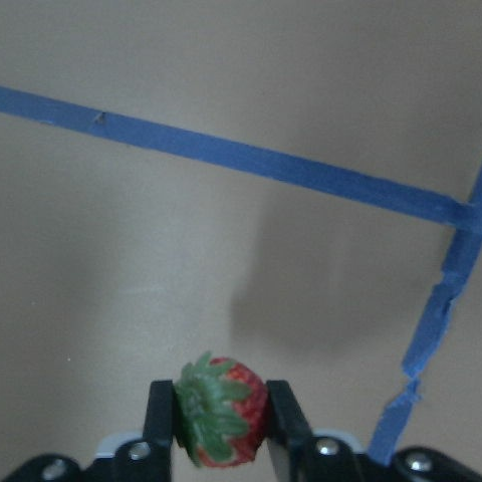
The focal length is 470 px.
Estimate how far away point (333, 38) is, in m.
0.155
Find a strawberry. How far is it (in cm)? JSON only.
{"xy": [221, 396], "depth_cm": 13.2}
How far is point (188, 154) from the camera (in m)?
0.173
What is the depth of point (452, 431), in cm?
17.5
